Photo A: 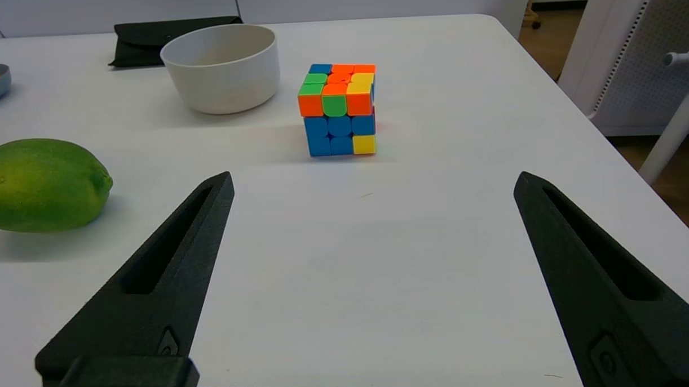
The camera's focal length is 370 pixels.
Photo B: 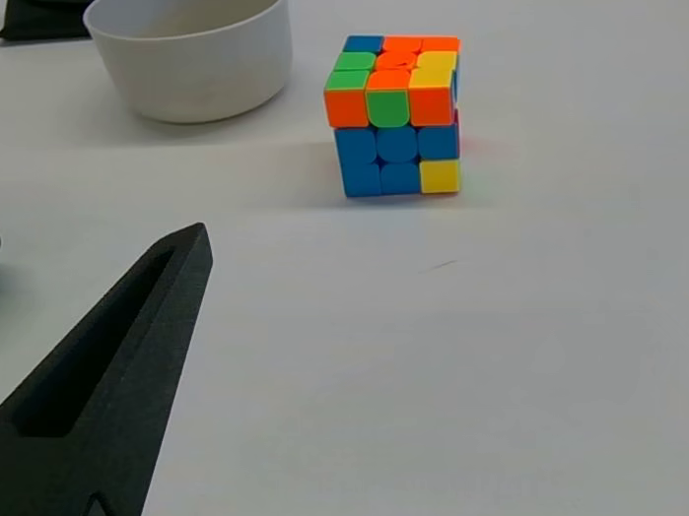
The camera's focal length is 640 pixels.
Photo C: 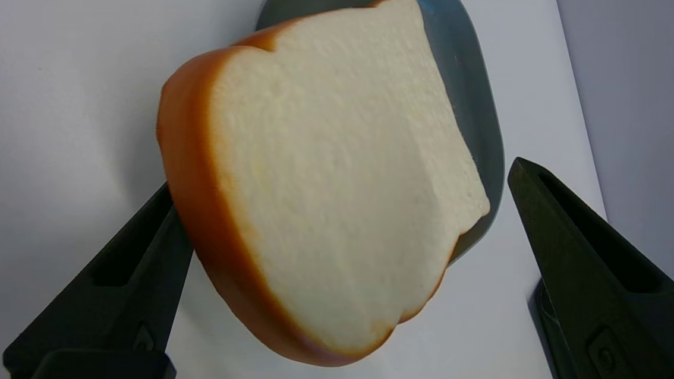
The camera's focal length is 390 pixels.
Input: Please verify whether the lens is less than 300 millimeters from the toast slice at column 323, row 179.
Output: Yes
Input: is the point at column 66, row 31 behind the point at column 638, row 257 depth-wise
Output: Yes
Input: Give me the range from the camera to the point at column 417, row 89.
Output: Roughly 151 millimeters
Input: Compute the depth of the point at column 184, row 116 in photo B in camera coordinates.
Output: Roughly 371 millimeters
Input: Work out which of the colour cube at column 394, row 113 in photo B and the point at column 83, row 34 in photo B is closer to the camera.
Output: The colour cube at column 394, row 113 in photo B
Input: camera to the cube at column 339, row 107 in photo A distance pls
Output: Roughly 285 millimeters
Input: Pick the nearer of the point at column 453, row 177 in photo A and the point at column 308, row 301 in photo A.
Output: The point at column 308, row 301 in photo A
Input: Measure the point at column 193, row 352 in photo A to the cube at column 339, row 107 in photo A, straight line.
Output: Roughly 193 millimeters
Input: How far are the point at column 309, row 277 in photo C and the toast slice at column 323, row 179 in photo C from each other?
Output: Roughly 27 millimeters
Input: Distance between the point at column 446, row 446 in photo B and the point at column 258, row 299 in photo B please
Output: Roughly 102 millimeters
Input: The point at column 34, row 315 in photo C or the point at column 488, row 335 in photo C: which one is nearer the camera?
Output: The point at column 34, row 315 in photo C
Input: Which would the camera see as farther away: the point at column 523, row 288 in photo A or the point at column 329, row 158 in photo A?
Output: The point at column 329, row 158 in photo A
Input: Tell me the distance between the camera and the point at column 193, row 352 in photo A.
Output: Roughly 188 millimeters
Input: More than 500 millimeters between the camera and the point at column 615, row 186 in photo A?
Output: No
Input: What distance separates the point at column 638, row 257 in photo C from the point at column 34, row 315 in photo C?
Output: Roughly 157 millimeters
